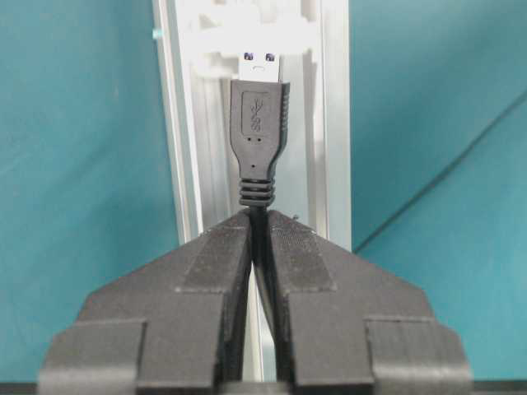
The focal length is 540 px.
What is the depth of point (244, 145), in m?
0.15
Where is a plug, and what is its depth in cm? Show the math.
Pixel: (258, 95)
Edge pixels: (256, 205), (260, 52)
Size in pixels = √((260 − 256)² + (205 − 52)²) = 153 px
Physical size ≈ 4.3 cm
Distance = focal length × physical size ÷ size in pixels = 540 × 4.3 ÷ 153 = 15.2 cm
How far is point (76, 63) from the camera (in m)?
0.17
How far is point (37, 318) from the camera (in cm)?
18.8
